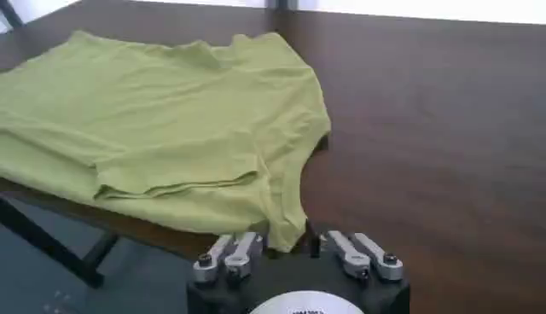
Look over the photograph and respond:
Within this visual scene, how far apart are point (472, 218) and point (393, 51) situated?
0.328 m

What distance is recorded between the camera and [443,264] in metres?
0.227

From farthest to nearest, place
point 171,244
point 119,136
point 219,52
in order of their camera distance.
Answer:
point 219,52
point 119,136
point 171,244

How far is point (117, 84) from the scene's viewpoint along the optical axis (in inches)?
17.66

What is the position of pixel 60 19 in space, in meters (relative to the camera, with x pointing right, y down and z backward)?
(-0.538, -0.354, -0.687)

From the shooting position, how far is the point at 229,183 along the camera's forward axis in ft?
0.917

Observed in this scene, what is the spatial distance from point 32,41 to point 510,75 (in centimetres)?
90.9

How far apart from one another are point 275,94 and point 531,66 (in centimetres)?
39.9

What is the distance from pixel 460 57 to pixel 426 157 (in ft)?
0.850

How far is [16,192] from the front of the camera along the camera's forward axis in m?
0.309

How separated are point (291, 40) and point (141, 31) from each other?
336 millimetres

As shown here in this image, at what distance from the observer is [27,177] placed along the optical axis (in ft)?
1.007

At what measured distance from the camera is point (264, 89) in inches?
16.00

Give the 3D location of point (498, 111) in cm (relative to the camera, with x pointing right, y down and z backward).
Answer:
(29.0, -6.4, -35.6)

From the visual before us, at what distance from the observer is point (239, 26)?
0.585 meters

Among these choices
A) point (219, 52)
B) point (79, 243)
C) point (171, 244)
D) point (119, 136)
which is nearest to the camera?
point (171, 244)

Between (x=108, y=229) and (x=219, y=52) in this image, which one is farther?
(x=219, y=52)

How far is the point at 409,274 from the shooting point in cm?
22.2

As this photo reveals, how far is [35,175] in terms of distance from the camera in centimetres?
31.0

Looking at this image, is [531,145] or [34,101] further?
[34,101]

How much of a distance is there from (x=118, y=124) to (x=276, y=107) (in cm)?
21.5

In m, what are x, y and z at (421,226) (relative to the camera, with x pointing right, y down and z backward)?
(0.133, 0.059, -0.251)

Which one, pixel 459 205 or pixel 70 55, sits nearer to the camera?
pixel 459 205
